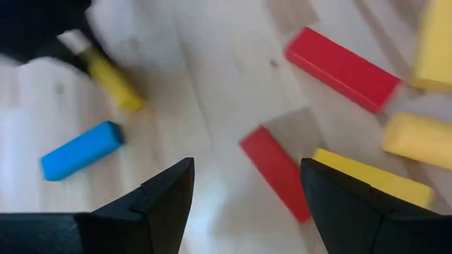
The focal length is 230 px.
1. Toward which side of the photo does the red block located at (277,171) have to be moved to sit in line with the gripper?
left
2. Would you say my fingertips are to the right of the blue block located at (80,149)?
yes
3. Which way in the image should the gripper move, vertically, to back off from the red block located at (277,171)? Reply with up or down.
up
